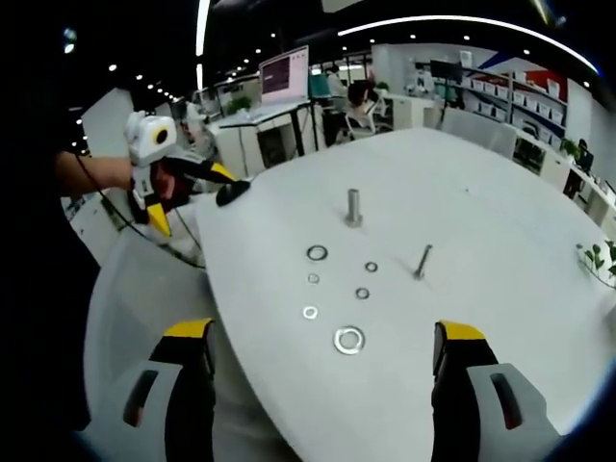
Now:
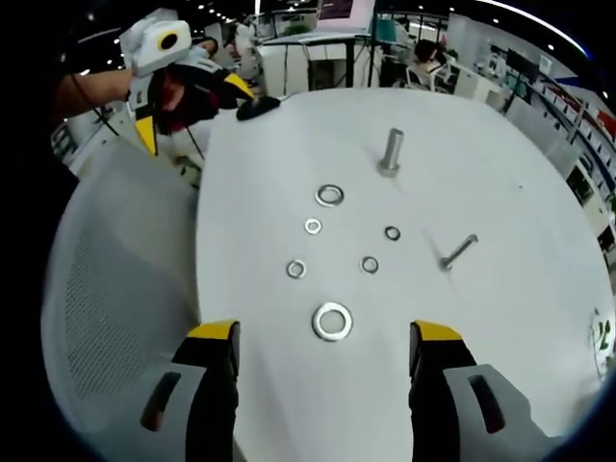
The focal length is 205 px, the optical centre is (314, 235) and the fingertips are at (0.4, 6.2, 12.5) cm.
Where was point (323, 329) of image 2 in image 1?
[344, 347]
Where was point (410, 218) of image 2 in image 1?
[381, 251]
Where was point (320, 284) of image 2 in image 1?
[331, 317]
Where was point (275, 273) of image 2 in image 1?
[294, 320]
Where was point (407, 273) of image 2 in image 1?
[391, 290]
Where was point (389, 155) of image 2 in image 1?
[352, 210]
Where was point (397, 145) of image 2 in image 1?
[356, 201]
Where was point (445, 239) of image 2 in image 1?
[410, 256]
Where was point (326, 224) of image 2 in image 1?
[321, 275]
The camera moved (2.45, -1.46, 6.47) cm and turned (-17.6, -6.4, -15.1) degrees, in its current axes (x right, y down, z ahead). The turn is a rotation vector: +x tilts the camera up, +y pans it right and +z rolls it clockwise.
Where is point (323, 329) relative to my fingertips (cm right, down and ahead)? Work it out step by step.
In image 1: (344, 347)
Lens distortion: too large to triangulate
Depth: about 16.2 cm
Right of the camera: about 0.7 cm
Down from the camera: about 8.0 cm
Offset = (right, down, depth) - fingertips = (0.7, 8.0, 16.2) - (0.4, 6.2, 12.5) = (0.3, 1.8, 3.7) cm
Between the fingers? no
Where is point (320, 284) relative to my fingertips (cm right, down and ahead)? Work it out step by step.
In image 1: (331, 317)
Lens distortion: too large to triangulate
Depth: about 18.5 cm
Right of the camera = (x - centre x) * depth / focal length = (320 - 314) * 18.5 / 205 = 0.5 cm
Down from the camera = (y - centre y) * depth / focal length = (284 - 235) * 18.5 / 205 = 4.4 cm
Offset = (right, down, depth) - fingertips = (0.5, 4.4, 18.5) - (0.4, 6.2, 12.5) = (0.1, -1.8, 6.0) cm
Between the fingers? no
